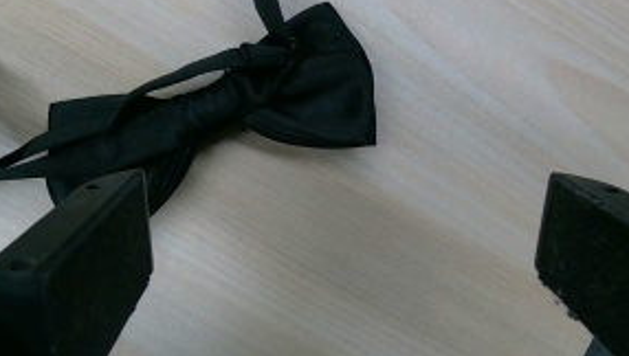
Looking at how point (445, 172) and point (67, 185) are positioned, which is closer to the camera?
point (67, 185)

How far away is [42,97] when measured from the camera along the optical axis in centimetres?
15.0

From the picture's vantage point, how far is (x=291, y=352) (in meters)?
0.160

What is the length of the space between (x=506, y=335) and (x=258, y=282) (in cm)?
8.7

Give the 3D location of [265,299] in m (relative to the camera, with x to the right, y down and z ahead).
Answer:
(-0.016, 0.040, 0.158)

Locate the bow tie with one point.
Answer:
(300, 99)

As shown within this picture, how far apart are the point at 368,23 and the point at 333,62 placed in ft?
0.069

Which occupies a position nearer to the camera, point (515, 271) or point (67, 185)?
point (67, 185)

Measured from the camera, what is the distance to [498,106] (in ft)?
0.537

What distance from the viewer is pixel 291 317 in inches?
6.27

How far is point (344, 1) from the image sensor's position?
158mm

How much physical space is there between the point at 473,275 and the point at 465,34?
0.270 ft

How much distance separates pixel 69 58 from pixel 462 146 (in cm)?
13.3

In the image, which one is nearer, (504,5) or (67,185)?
(67,185)

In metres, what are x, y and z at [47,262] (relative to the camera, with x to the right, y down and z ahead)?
(-0.035, 0.011, 0.062)

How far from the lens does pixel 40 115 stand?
0.150 meters

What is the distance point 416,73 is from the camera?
6.33 inches

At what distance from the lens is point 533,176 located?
0.166 m
